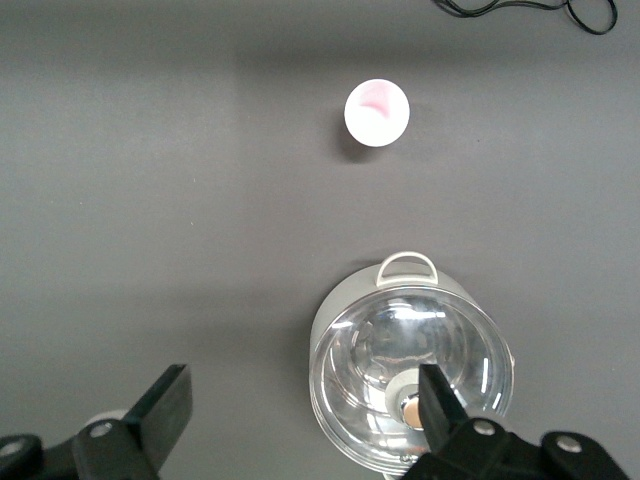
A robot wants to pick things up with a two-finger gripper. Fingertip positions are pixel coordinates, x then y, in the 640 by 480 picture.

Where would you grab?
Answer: [[344, 98], [399, 141]]

